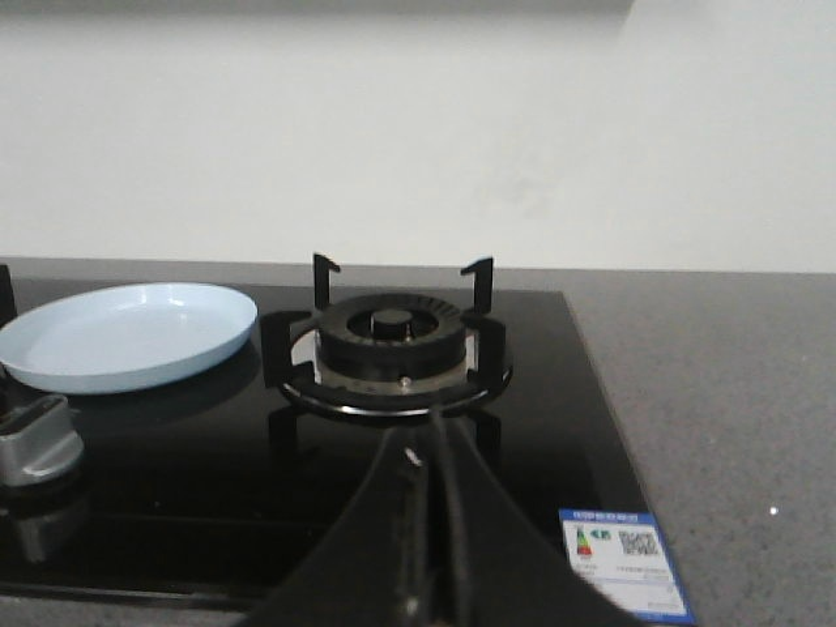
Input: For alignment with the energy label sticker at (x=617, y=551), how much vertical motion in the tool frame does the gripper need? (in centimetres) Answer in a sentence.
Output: In the gripper frame, the energy label sticker at (x=617, y=551)'s up/down displacement from the approach line is 13.8cm down.
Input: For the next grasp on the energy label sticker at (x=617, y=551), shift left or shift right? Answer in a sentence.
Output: Measured against the claw, the energy label sticker at (x=617, y=551) lies right.
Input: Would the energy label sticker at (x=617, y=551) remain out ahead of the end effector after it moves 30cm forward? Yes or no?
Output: no
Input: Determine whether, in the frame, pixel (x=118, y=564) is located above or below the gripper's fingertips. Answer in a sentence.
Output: Pixel (x=118, y=564) appears below the gripper's fingertips in the frame.
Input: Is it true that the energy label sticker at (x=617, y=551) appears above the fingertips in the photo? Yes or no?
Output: No.
